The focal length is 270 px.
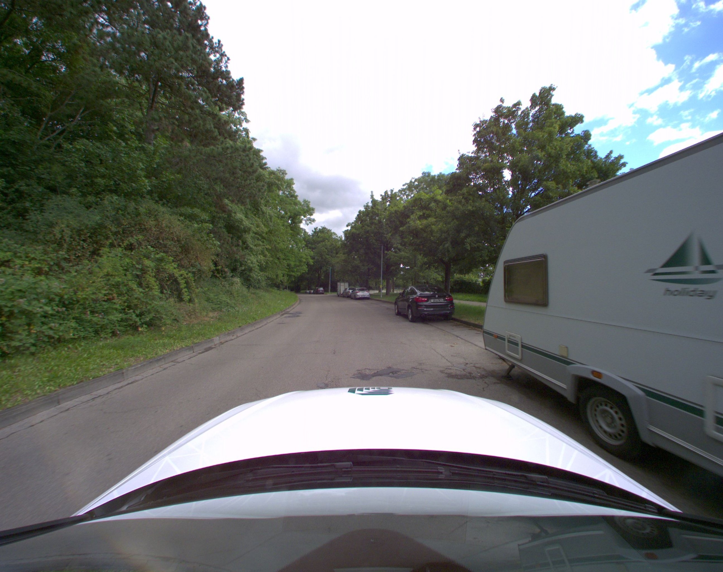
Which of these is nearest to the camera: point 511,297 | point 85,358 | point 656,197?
point 656,197

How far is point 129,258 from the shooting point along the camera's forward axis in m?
7.11

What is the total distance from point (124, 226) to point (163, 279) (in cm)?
182

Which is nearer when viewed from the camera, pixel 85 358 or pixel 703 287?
pixel 703 287

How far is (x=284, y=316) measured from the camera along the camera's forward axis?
1508 cm

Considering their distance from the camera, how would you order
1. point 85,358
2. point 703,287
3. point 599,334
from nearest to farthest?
point 703,287, point 599,334, point 85,358

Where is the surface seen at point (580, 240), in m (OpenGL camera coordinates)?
(2.15, 0.43, -2.71)

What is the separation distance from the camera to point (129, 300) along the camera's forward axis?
680 centimetres

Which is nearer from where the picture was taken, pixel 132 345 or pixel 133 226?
pixel 132 345

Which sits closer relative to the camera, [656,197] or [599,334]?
[656,197]

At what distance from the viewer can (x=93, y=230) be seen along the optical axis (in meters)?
7.24

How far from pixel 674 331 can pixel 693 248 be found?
576 mm

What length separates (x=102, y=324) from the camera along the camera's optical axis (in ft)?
19.3

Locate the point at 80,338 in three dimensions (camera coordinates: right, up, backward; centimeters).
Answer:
(-575, -106, -543)

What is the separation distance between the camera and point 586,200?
2.63 m

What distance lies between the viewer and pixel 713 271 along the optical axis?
5.57 ft

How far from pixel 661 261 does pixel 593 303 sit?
688mm

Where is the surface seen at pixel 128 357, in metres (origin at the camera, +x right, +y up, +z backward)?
(-4.58, -1.39, -5.20)

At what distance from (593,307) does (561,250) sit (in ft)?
2.33

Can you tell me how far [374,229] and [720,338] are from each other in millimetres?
28914

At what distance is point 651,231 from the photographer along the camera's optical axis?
2.06m

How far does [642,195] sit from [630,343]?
1.17 m

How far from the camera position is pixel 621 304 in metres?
2.31
